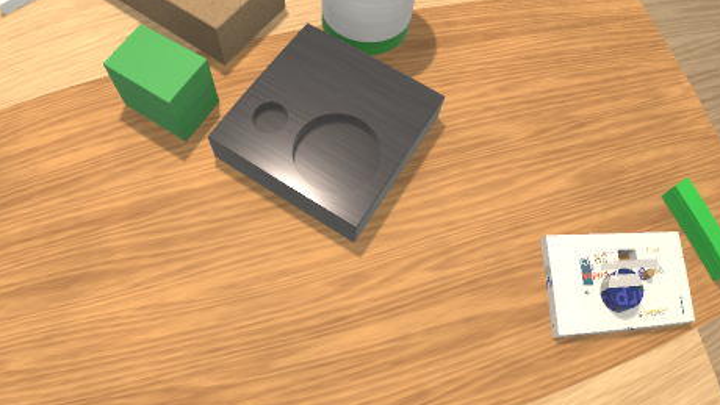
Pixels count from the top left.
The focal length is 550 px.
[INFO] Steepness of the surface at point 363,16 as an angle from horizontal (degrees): 90 deg
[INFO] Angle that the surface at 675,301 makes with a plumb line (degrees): 90 deg
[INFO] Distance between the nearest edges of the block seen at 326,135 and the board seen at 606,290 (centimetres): 9.7 centimetres
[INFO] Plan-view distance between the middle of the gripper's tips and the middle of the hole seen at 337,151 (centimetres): 14.9 centimetres
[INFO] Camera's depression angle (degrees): 68 deg
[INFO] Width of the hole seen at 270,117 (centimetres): 2.2 centimetres
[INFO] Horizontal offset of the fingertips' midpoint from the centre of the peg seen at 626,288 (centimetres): 19.0 centimetres
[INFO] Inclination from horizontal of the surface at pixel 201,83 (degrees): 90 deg
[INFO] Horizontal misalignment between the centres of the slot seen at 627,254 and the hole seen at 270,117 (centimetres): 23.8 centimetres
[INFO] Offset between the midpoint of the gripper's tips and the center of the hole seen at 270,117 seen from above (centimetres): 17.5 centimetres
